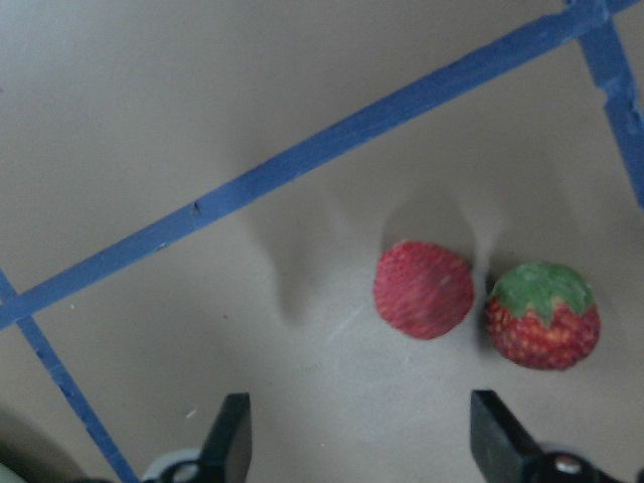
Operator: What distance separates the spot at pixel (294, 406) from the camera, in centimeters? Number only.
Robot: 18.6
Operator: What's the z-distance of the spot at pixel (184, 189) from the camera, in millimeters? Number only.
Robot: 168
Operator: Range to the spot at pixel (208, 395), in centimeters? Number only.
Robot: 19.3
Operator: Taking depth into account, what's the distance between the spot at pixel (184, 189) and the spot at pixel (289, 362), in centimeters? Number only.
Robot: 7.6
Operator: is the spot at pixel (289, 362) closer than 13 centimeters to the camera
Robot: No
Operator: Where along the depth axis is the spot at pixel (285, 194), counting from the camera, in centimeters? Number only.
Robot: 16.2
